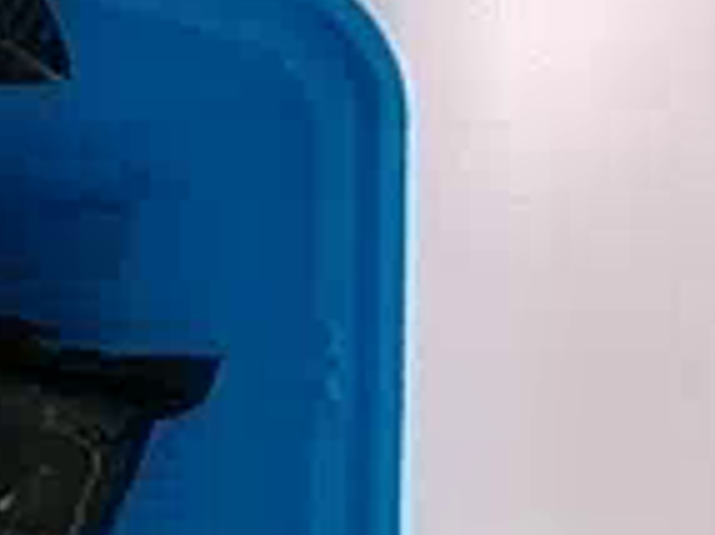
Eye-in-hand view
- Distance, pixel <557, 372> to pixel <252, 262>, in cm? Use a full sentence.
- The distance of pixel <557, 372> from pixel <252, 262> is about 12.4 centimetres.
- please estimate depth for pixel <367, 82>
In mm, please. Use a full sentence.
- From the viewpoint of this photo, pixel <367, 82> is 206 millimetres away.
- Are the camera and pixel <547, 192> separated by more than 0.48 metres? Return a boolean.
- False
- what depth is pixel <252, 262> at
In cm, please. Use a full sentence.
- The distance from the camera to pixel <252, 262> is 22.0 centimetres.
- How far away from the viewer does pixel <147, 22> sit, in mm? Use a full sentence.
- Measured from the camera, pixel <147, 22> is 200 millimetres away.
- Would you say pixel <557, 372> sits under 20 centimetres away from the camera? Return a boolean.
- False
